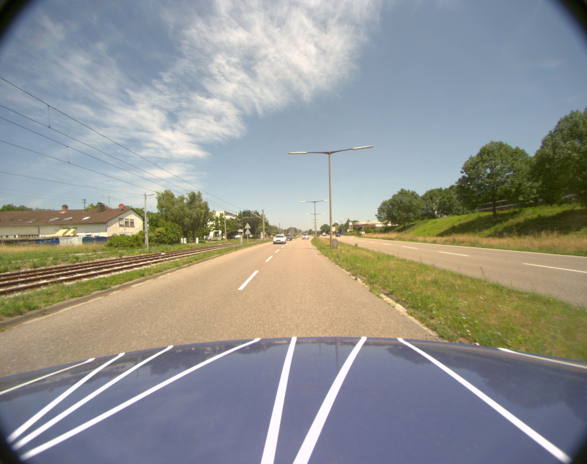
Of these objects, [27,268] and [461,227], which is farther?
[461,227]

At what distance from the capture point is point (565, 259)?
9647mm

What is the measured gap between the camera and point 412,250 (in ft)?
56.8

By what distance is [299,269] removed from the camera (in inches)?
377

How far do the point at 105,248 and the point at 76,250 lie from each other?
2.98m

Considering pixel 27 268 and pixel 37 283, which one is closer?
pixel 37 283

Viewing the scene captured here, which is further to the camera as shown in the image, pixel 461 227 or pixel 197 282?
pixel 461 227

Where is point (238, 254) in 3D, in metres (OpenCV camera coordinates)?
(-4.73, 1.66, 17.34)

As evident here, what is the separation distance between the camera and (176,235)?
36.8 m

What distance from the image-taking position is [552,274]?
23.3 feet

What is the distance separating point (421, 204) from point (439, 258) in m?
46.9

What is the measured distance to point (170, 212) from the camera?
1906 inches

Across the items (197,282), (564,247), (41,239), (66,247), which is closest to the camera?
(197,282)

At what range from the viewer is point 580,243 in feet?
37.7

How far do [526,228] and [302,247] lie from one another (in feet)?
77.8

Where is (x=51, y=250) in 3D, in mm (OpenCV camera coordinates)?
(-27592, 1892, 23407)

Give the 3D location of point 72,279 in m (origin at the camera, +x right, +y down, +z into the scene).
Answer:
(-9.68, 1.94, 8.97)

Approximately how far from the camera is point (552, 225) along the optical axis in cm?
1989

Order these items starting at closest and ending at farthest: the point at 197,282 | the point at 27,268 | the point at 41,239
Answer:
1. the point at 197,282
2. the point at 27,268
3. the point at 41,239

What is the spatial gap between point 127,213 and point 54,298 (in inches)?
1596

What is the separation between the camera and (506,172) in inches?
969

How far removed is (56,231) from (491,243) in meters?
56.6

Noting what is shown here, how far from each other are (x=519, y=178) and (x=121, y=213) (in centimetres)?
5810
